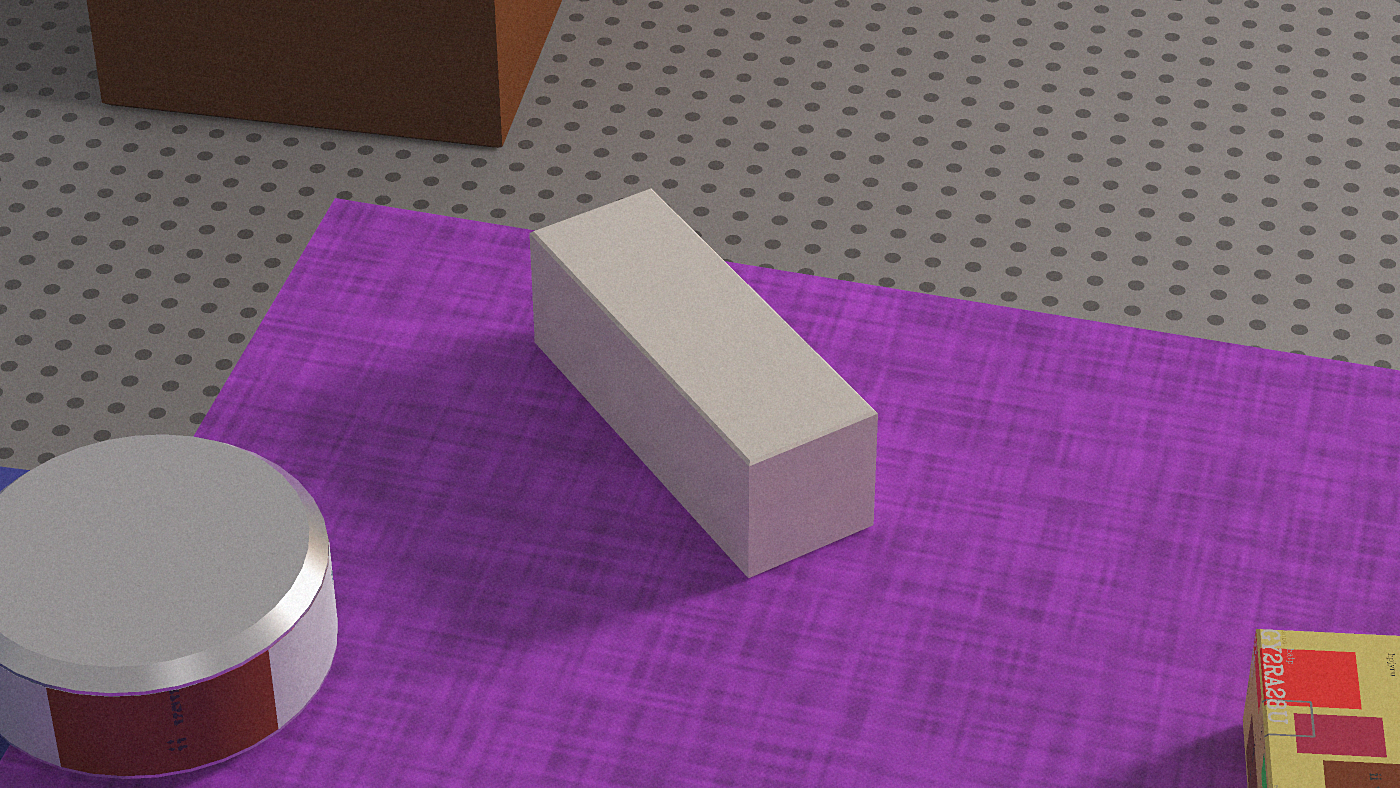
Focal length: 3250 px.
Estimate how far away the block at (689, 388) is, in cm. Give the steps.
Real size ≈ 5.1 cm
Endpoints: (628, 445), (774, 312)
Apparent size = sqrt((774 - 628)^2 + (445 - 312)^2) = 197 px
Distance = focal length * real size / apparent size = 3250 * 5.1 / 197 = 84.1 cm
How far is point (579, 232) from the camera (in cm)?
81.8
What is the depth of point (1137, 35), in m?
2.133
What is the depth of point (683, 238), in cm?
81.6
